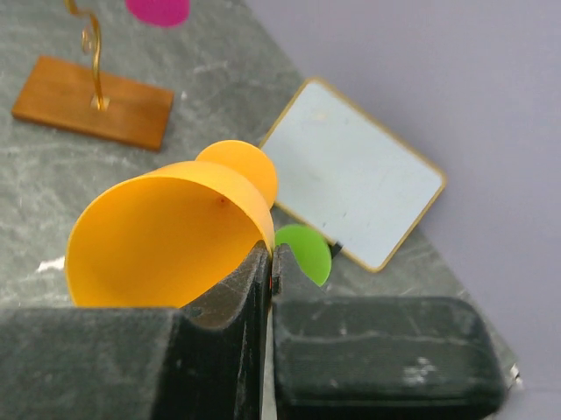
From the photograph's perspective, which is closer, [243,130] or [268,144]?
[268,144]

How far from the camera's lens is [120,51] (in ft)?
2.062

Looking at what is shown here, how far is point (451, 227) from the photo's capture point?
64.9 cm

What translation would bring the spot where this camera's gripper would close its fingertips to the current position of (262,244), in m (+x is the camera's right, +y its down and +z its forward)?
(-0.007, -0.002, -0.011)

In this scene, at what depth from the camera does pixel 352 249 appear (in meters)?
0.599

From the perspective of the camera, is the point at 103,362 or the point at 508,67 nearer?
the point at 103,362

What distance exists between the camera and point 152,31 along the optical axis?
0.673 metres

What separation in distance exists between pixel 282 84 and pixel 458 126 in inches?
14.40

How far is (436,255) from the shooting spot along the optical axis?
0.697m

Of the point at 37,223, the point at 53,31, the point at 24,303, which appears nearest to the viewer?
the point at 24,303

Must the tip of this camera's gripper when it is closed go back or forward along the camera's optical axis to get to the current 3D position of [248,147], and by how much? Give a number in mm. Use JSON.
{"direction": "forward", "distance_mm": 133}

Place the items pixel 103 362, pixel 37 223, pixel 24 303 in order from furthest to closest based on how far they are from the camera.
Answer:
1. pixel 37 223
2. pixel 24 303
3. pixel 103 362

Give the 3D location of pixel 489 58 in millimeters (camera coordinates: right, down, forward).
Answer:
(281, -207, 473)

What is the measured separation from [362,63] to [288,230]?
1.266 feet

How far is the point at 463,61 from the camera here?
501 millimetres

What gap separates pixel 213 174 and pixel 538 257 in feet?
1.949

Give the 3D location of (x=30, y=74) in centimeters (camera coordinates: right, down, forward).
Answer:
(-40.1, -20.7, 53.2)

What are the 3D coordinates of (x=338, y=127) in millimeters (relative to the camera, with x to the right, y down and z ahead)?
(86, -134, 577)

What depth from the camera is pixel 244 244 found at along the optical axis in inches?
7.70

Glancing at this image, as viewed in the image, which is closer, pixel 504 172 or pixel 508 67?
pixel 508 67

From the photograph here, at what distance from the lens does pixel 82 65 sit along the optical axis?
1.941ft

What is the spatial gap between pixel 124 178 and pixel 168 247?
16.33 inches

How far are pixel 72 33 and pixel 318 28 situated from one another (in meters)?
0.452

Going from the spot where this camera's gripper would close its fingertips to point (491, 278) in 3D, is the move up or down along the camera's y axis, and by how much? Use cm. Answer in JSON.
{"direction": "down", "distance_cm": 11.5}

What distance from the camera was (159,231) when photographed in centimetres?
17.5

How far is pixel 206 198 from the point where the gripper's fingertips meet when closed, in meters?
0.064
